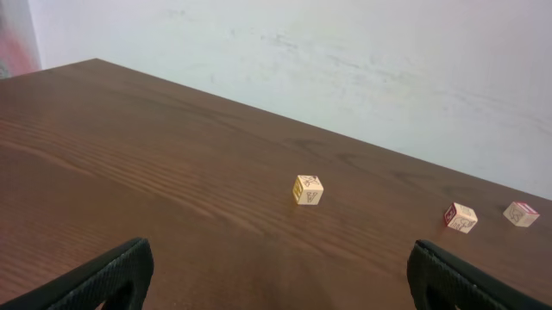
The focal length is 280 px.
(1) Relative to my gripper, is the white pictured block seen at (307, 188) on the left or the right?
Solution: Right for the white pictured block seen at (307, 188).
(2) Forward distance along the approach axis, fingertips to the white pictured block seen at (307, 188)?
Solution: I'd say 24.8cm.
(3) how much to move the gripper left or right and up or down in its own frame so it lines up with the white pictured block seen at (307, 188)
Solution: It's 3.9cm right and 13.3cm down.
